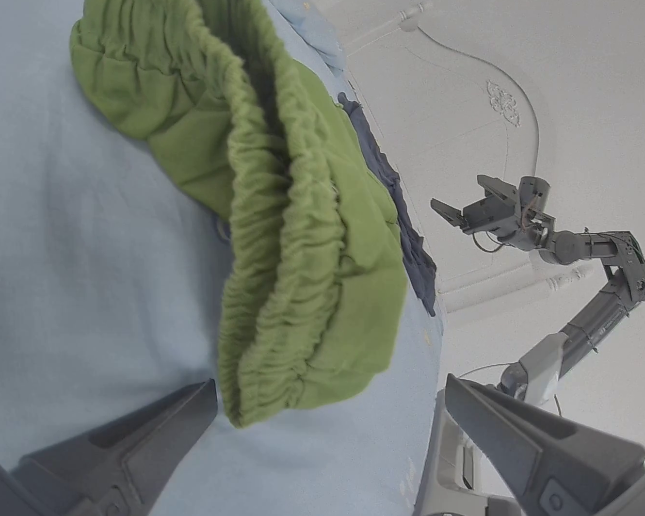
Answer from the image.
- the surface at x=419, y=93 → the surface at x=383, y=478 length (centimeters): 119.9
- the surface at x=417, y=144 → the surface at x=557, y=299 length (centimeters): 78.4
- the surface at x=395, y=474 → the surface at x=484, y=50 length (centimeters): 137.7
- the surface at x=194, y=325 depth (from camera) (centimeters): 8.8
